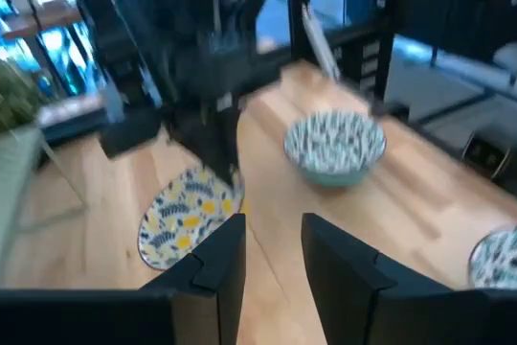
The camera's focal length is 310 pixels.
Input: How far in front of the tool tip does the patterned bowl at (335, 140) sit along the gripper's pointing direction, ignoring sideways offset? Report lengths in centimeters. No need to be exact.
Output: 32 cm
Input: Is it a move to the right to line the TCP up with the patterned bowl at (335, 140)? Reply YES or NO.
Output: YES
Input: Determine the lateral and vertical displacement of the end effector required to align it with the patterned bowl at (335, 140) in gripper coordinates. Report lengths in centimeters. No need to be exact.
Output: right 11 cm, down 4 cm
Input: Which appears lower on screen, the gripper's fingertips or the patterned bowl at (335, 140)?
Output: the gripper's fingertips
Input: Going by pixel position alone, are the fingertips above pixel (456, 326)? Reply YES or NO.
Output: YES
